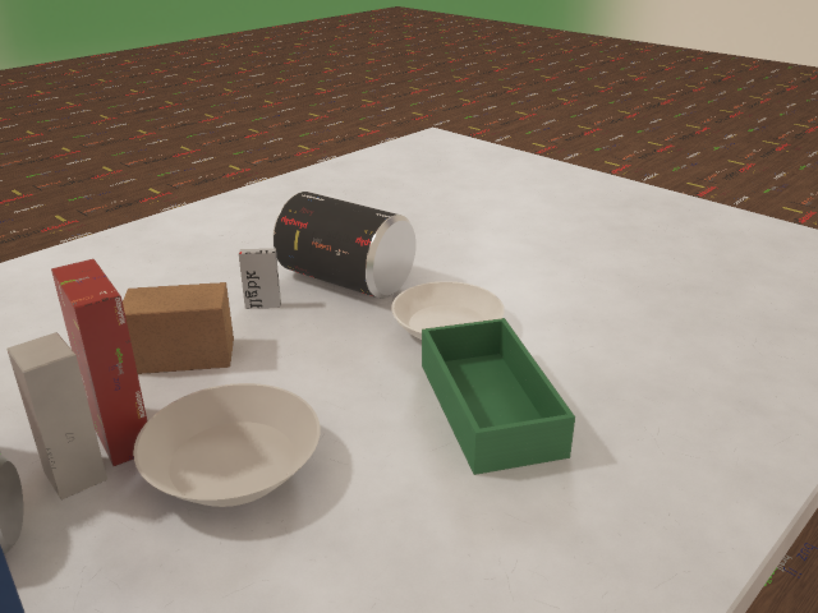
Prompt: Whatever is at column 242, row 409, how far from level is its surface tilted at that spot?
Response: 49°

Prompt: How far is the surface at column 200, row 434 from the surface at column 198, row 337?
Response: 9.0 centimeters

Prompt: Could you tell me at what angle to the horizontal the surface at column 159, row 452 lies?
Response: 50°

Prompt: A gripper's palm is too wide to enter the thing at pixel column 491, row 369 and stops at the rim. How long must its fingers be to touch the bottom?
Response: 2.9 centimeters

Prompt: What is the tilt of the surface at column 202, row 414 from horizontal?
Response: 50°

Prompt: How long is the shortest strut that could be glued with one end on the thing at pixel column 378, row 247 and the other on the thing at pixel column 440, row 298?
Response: 1.9 centimeters

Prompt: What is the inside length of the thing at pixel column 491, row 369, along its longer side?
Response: 11.8 centimeters

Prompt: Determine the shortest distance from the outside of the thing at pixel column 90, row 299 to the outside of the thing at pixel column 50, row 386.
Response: 0.7 centimeters

